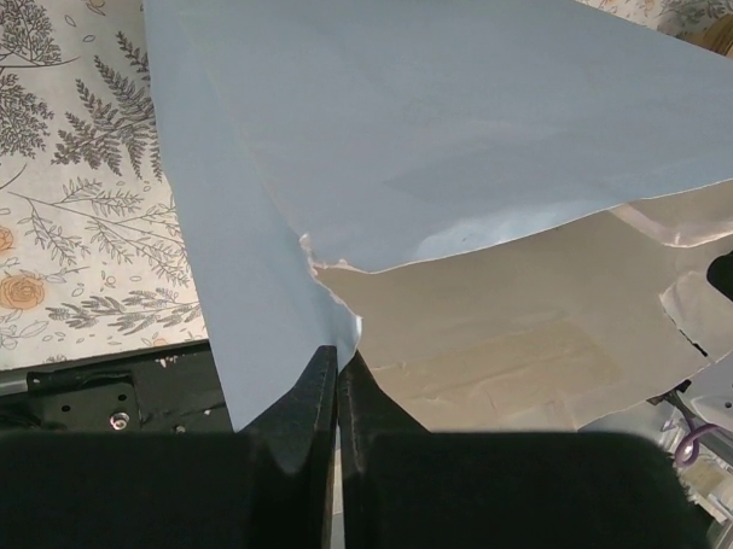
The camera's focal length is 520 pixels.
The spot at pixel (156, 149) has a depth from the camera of 34.2 cm.
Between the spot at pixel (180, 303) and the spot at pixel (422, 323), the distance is 21.7 cm.
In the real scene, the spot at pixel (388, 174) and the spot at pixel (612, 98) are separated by 9.0 cm, point to point.
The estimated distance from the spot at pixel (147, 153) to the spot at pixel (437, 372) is 23.7 cm.
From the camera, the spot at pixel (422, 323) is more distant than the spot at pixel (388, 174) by 11.4 cm.
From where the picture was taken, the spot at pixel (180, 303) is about 39.7 cm away.
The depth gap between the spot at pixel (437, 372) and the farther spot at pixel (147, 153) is 8.5 cm.
